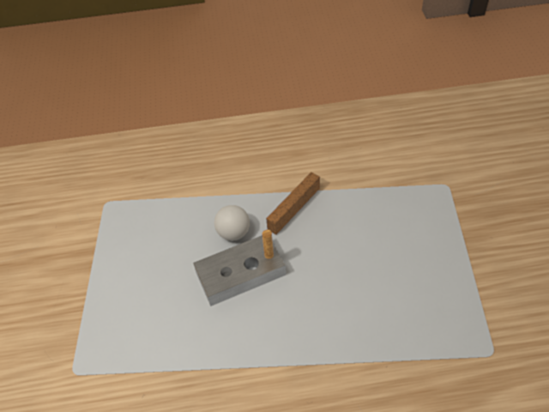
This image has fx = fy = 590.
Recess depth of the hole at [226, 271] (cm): 1
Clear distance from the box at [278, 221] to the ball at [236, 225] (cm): 2
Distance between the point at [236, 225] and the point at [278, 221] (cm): 5
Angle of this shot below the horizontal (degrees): 52
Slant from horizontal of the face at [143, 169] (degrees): 0
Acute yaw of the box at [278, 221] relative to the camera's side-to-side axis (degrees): 52
